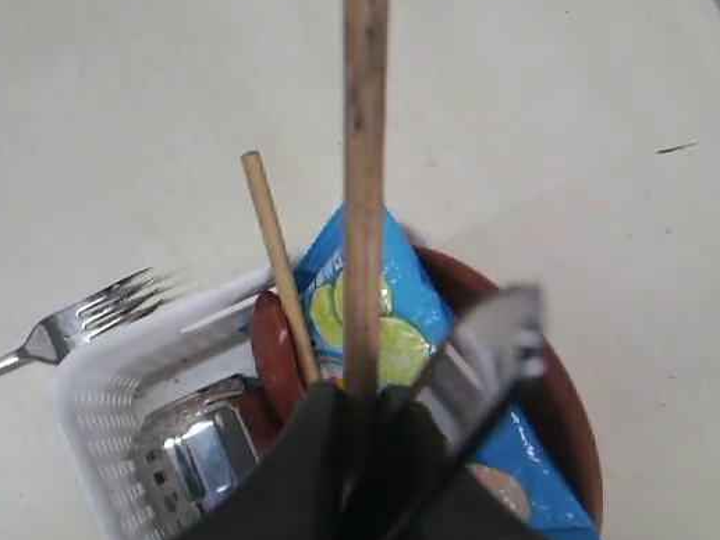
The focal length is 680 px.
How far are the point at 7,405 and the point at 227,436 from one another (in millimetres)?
121

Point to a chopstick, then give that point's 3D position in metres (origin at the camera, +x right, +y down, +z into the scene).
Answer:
(365, 163), at (0.001, -0.015, 0.097)

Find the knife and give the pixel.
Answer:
[488, 354]

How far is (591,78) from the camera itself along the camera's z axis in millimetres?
383

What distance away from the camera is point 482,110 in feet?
1.218

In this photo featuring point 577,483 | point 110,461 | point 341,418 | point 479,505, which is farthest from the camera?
point 110,461

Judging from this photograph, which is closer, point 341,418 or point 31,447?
point 341,418

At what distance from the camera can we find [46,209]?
1.079ft

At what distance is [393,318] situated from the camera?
22.0cm

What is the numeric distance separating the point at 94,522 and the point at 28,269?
0.120m

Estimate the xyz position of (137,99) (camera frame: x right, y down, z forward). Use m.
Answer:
(-0.113, -0.086, 0.345)

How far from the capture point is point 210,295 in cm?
24.5

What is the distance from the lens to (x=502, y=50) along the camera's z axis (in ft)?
1.243

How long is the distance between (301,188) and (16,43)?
16.0 cm

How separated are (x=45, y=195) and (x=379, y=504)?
29.7 cm

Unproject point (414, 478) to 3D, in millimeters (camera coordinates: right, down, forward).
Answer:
(7, 25, 85)

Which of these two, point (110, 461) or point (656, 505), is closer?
point (110, 461)

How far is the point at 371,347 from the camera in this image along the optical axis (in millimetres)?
110

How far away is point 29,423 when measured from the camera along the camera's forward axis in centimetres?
31.1
